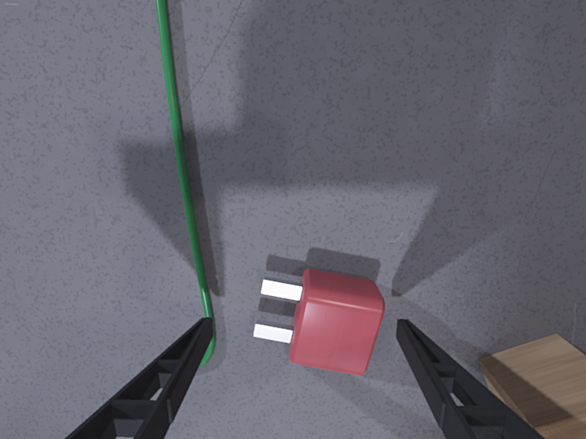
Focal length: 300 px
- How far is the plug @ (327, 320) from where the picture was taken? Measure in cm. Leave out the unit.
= 12.1
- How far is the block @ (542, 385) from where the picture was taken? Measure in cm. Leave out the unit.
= 12.8
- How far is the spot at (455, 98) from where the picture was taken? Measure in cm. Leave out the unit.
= 12.2
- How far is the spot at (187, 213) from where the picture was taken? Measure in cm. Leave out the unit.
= 13.3
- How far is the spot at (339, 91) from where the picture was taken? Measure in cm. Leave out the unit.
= 12.2
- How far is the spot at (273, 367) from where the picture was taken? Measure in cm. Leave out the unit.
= 15.7
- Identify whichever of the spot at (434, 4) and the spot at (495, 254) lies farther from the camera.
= spot at (495, 254)
